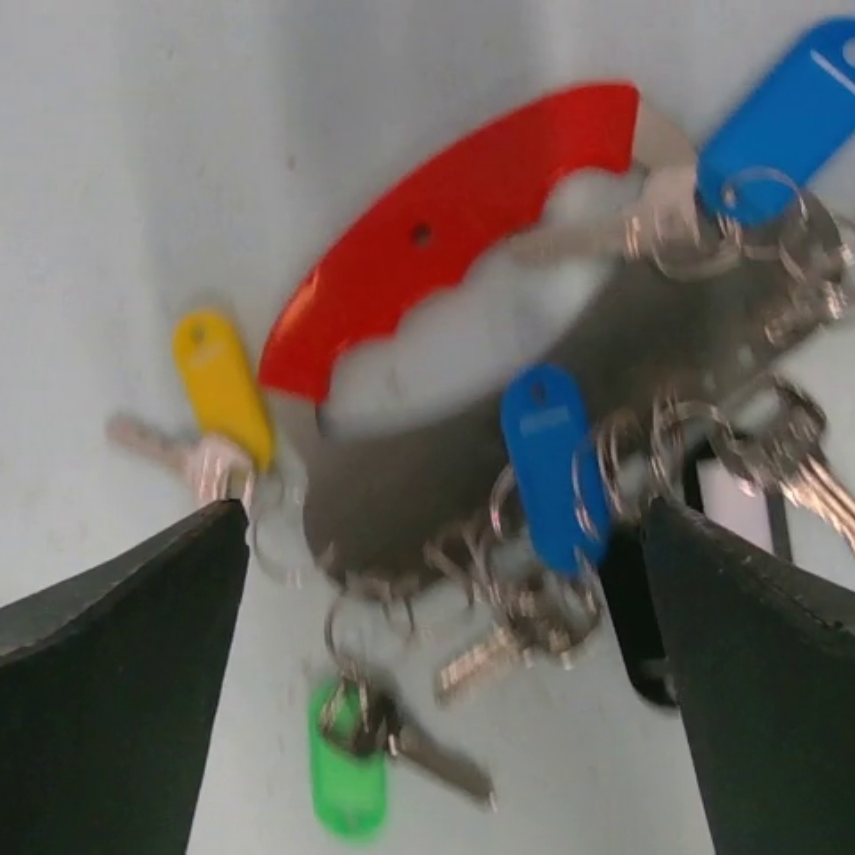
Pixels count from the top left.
**Question:** Suppose the yellow key at 207,348 is dragged straight away from the green tag at 350,784. Which way does it move in the camera's view, right or left?
**Answer:** Left

**Question:** To place a cup beside the green tag at 350,784 on the side away from the yellow key at 207,348, should it go right or left of the green tag at 350,784 in the image?
**Answer:** Right

